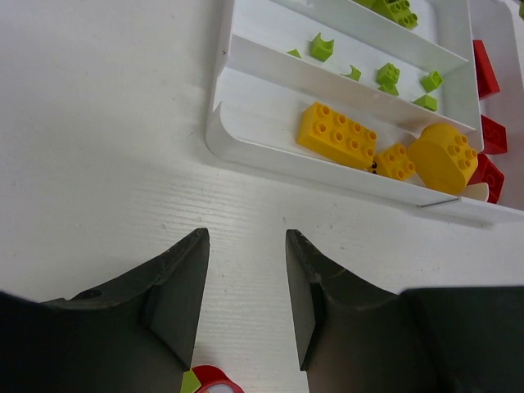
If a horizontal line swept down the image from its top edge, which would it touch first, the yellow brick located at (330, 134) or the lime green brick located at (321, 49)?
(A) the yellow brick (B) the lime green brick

(B) the lime green brick

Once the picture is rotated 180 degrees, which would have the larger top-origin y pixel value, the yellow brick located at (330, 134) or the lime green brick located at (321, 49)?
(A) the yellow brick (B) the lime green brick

(B) the lime green brick

